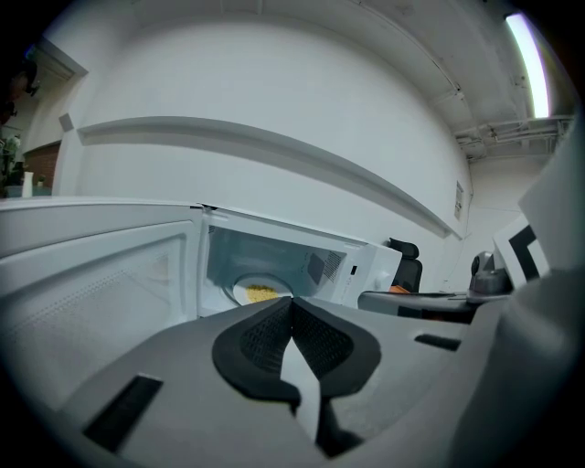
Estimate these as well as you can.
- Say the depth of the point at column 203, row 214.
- Somewhere near 21.0cm.
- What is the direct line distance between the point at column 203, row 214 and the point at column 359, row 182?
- It's about 115.4cm.
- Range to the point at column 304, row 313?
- Maybe 8.9cm.
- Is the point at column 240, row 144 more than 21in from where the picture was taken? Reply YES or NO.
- YES
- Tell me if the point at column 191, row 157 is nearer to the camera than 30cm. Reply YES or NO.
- NO
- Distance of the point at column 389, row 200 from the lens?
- Around 112.9cm.
